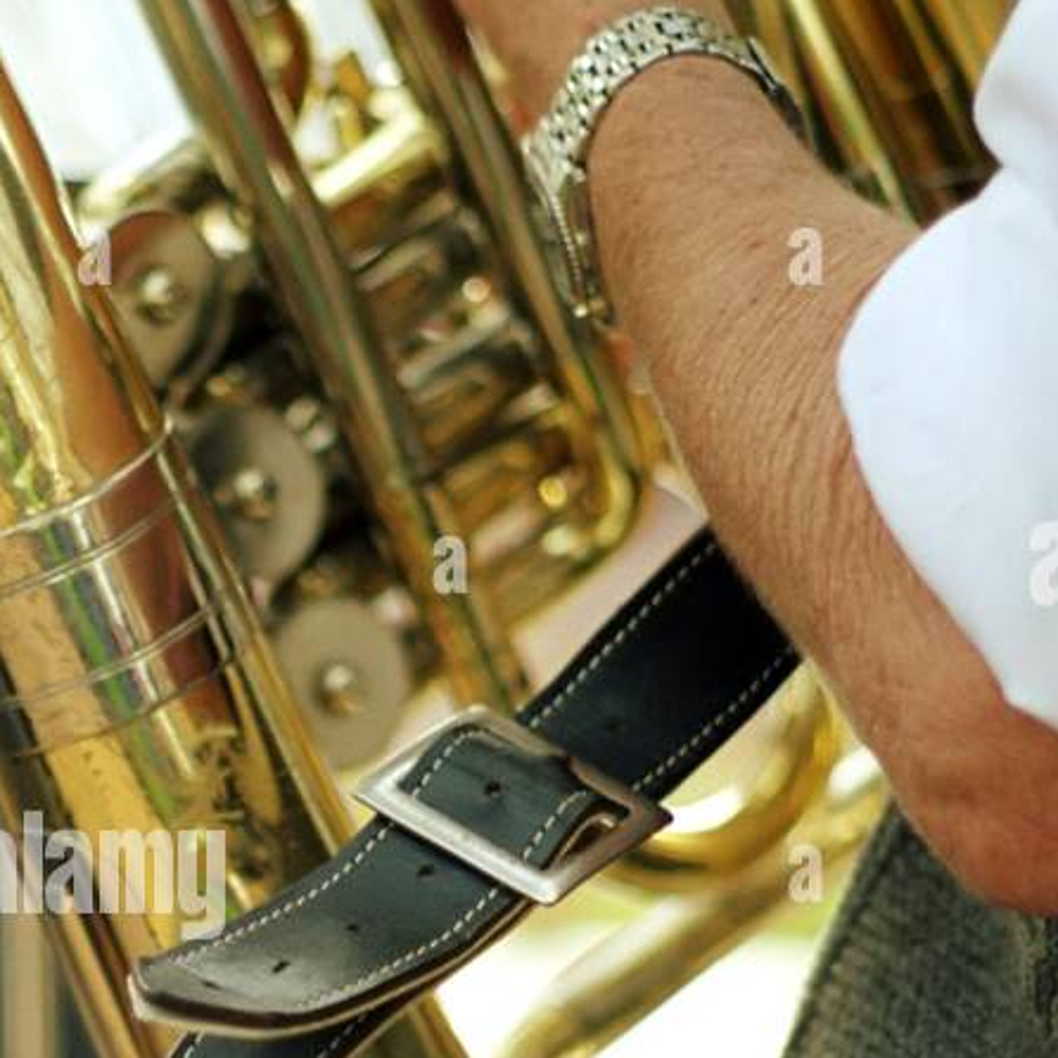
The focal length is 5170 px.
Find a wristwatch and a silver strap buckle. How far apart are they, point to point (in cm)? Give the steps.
Wristwatch: pixel (582, 124), depth ≈ 129.3 cm
Silver strap buckle: pixel (501, 859), depth ≈ 127.5 cm
Difference across the image ≈ 18.6 cm
Depth difference = 129.3 − 127.5 = 1.8 cm
Straight-line distance = √(difference across the image² + depth difference²) = √(18.6² + 1.8²) = 18.7 cm
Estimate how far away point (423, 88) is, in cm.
152.0
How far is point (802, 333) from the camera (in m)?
1.229
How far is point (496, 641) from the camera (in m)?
1.571
